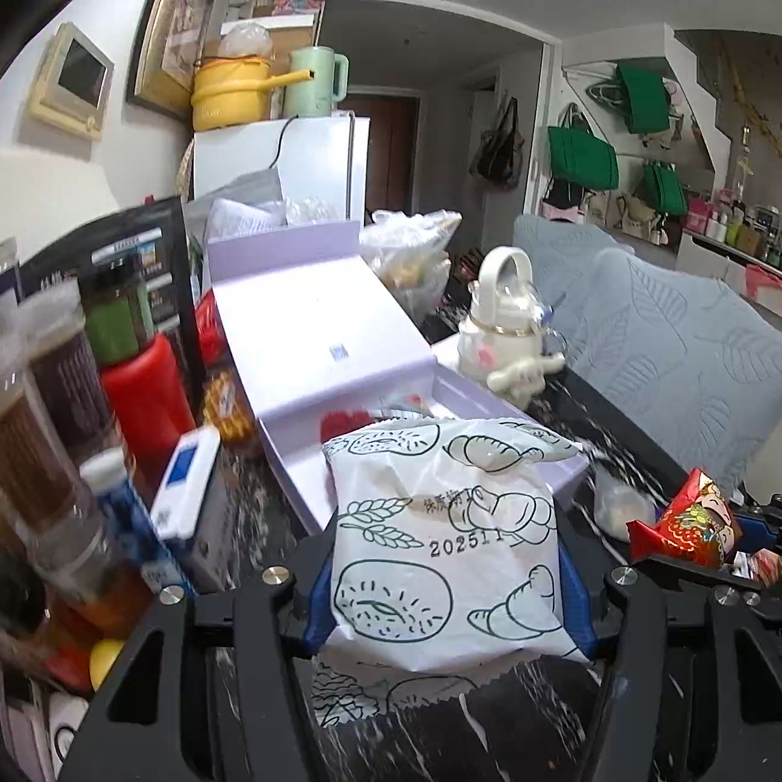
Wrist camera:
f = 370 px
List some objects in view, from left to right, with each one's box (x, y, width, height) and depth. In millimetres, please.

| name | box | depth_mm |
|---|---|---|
| blue and white box | [150, 425, 85, 168] | 201 |
| white kettle | [458, 247, 106, 161] | 377 |
| green handbag | [547, 103, 72, 88] | 1516 |
| green handbag | [641, 162, 47, 55] | 1780 |

